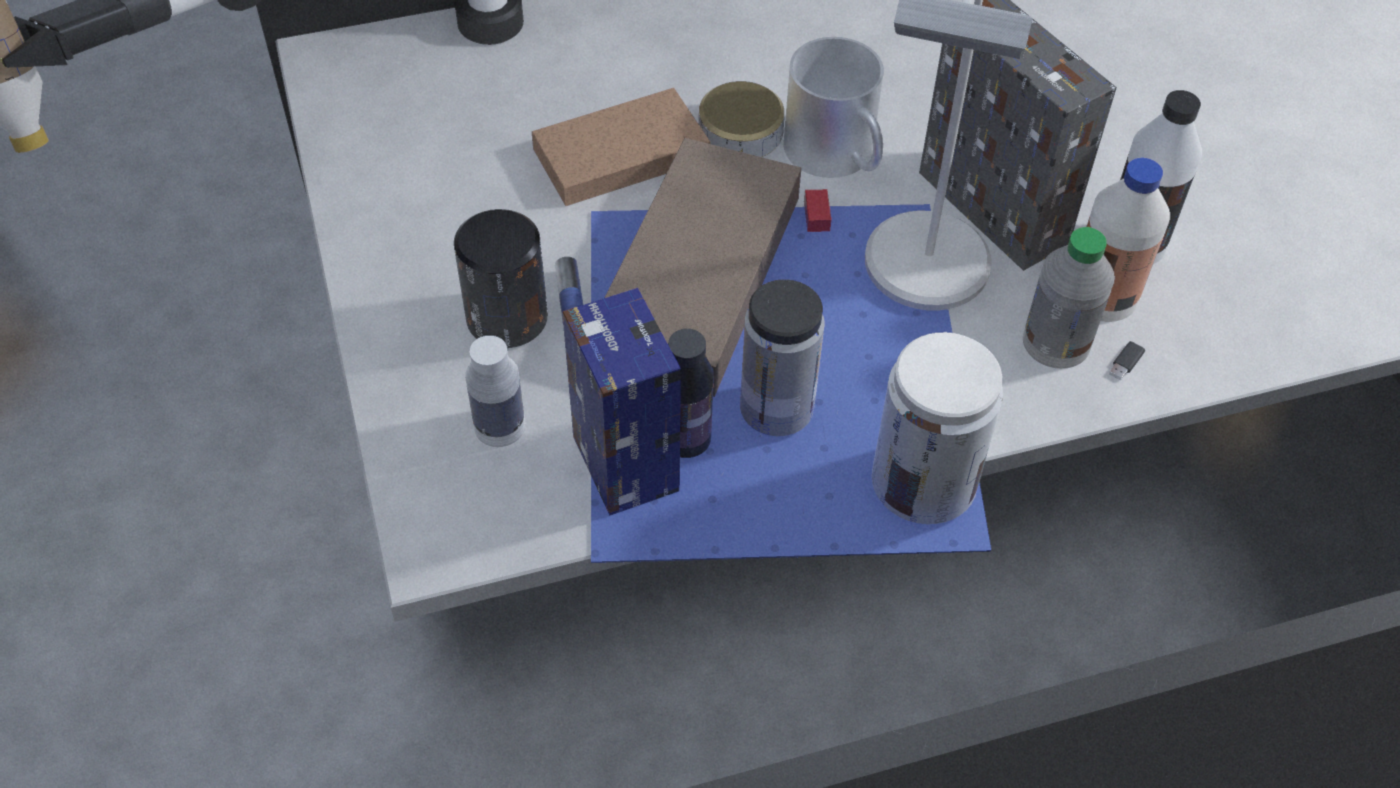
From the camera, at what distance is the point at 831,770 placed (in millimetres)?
830

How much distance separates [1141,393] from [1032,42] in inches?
12.69

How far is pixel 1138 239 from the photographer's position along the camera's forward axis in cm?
134.5

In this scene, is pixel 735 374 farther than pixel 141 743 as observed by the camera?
No

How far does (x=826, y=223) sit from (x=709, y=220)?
11.9cm

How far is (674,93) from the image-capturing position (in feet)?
5.150

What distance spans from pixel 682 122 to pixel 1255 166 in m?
0.571

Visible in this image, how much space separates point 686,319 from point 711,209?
13.3cm

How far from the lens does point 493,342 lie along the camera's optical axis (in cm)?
127.4

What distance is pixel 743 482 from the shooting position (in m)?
1.320

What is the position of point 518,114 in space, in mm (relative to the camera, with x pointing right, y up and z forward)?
(-184, 283, 1586)

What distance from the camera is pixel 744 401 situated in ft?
4.375

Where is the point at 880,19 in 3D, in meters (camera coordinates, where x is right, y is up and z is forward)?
(0.194, 0.402, 1.682)

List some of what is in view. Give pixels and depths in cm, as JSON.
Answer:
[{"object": "bottle", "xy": [693, 391], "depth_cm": 126.1}, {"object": "can", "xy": [743, 117], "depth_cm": 153.8}]

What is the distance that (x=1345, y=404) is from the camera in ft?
7.712

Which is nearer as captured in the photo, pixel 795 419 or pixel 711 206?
pixel 795 419

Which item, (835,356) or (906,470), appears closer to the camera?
(906,470)

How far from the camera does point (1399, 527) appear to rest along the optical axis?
2222 millimetres
